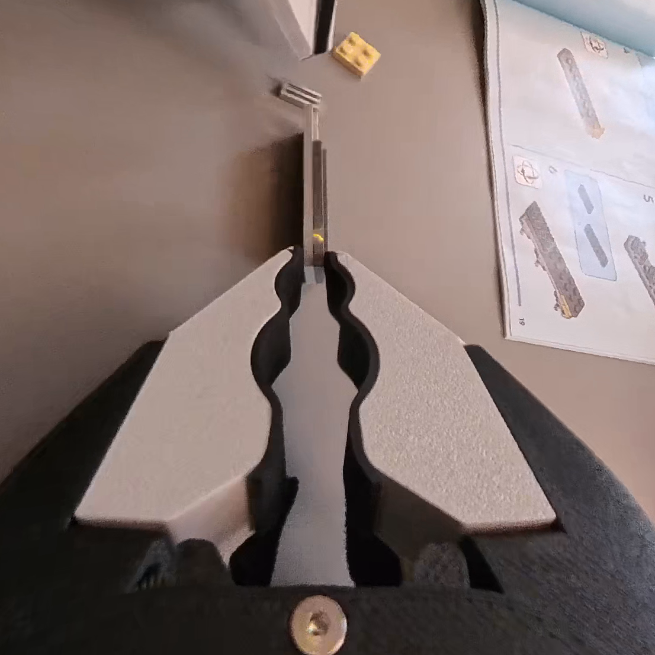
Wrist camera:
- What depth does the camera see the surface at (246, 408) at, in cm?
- Approximately 8.2 cm
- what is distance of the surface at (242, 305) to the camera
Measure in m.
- Approximately 0.106 m
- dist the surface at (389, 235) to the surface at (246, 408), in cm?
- Approximately 12.2 cm
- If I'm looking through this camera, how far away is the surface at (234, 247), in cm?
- Approximately 16.1 cm
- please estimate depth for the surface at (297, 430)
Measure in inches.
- Approximately 6.0 in
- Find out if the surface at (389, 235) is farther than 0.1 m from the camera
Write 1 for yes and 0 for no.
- 1
